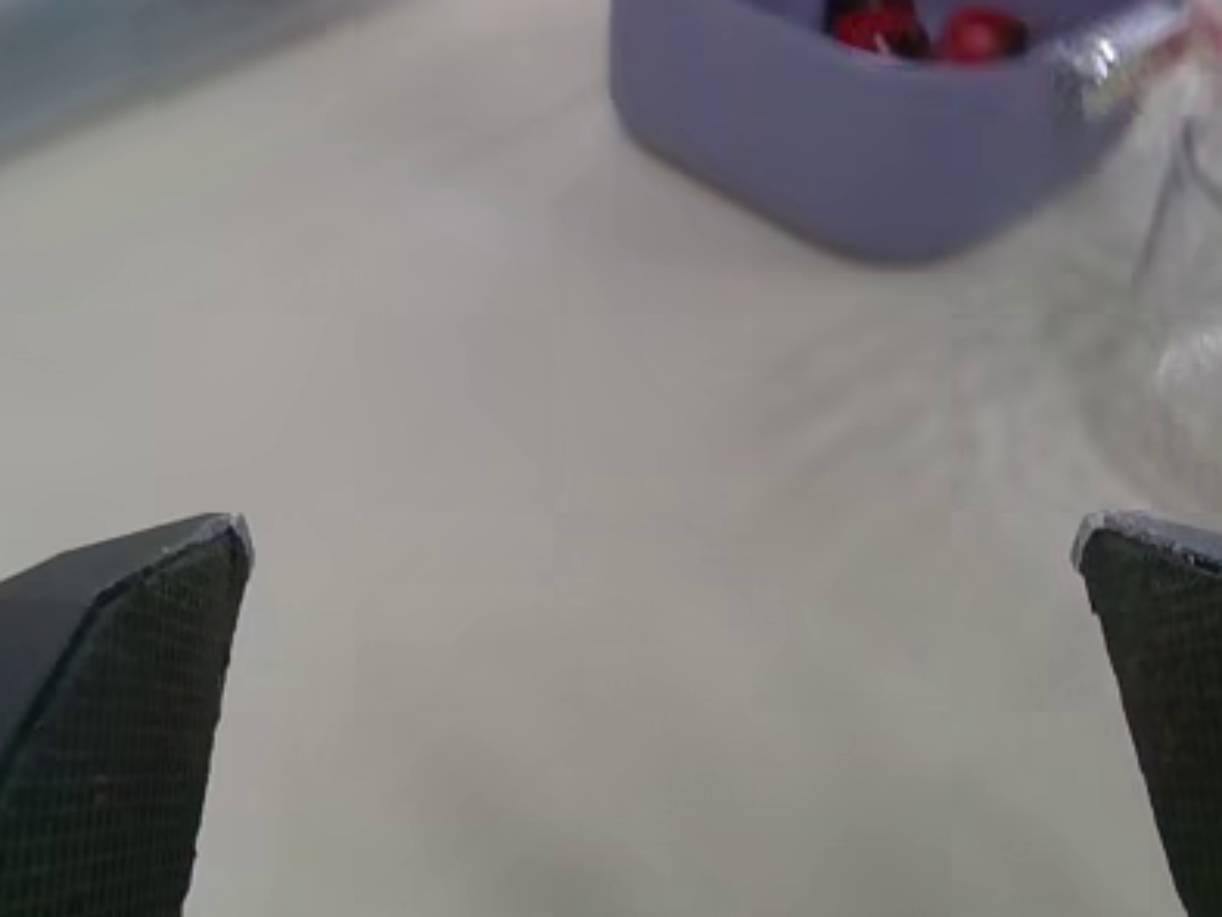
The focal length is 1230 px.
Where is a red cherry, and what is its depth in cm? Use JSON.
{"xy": [984, 35], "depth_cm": 38.8}
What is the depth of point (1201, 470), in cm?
28.3
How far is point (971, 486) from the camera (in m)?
0.28
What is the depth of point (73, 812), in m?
0.07
